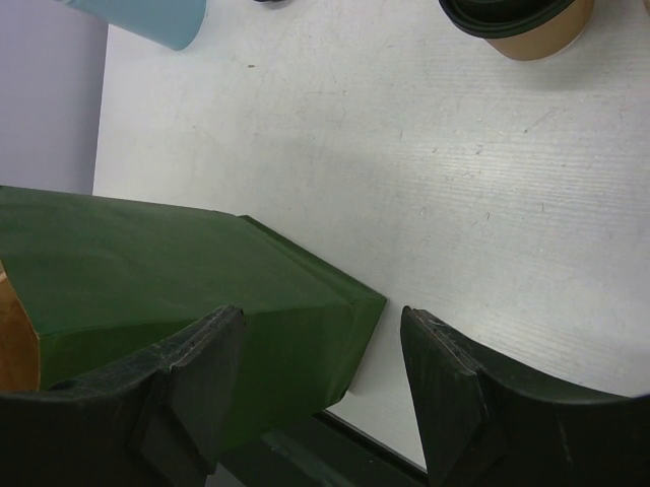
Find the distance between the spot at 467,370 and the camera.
Approx. 81 millimeters.
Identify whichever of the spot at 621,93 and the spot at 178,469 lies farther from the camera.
The spot at 621,93.
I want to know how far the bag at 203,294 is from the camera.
Approx. 233 millimeters.
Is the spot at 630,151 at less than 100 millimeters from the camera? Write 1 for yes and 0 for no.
0
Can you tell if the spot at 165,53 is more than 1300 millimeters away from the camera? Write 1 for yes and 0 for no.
0
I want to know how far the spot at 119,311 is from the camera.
Approx. 183 millimeters.
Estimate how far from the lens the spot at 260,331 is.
Approx. 242 millimeters.
